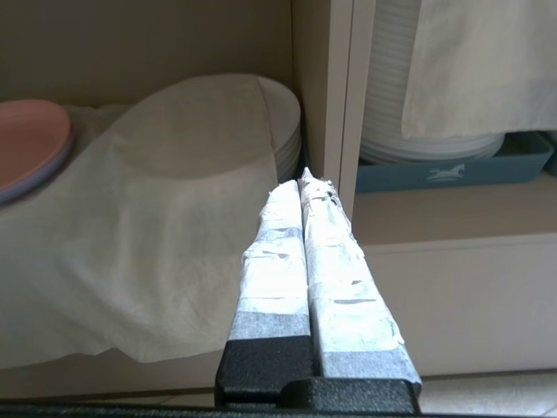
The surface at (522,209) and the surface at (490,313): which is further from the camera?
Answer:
The surface at (490,313).
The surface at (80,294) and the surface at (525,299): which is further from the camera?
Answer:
The surface at (525,299).
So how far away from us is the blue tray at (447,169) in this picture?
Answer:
About 0.439 m.
